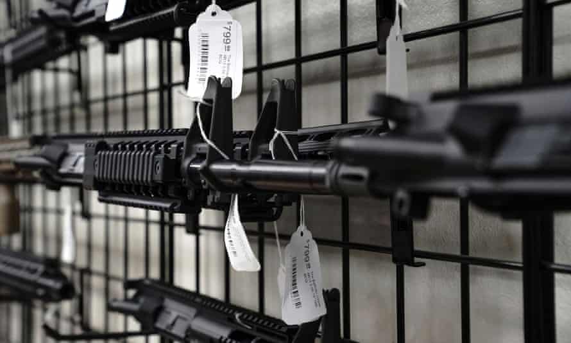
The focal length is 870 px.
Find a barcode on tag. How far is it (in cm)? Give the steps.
Pixel: (295, 284)
Opposite edges: (293, 256), (296, 307)
Size in pixels = √((296 - 293)² + (307 - 256)²) = 51 px
Actual size ≈ 3.9 cm
Depth = focal length × actual size / size in pixels = 870 × 3.9 / 51 = 66.5 cm
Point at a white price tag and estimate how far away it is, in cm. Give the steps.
Pixel: (302, 281)
Opposite edges: (301, 323), (302, 225)
Size in pixels = √((302 - 301)² + (323 - 225)²) = 98 px
Actual size ≈ 7.4 cm
Depth = focal length × actual size / size in pixels = 870 × 7.4 / 98 = 65.7 cm
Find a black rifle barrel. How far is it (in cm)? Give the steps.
Pixel: (274, 175)
Opposite edges: (210, 170), (328, 178)
Size in pixels = √((328 - 210)² + (178 - 170)²) = 118 px
Actual size ≈ 7.8 cm
Depth = focal length × actual size / size in pixels = 870 × 7.8 / 118 = 57.5 cm
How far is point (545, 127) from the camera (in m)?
0.42
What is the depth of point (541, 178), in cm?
42.0
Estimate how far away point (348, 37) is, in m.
0.80
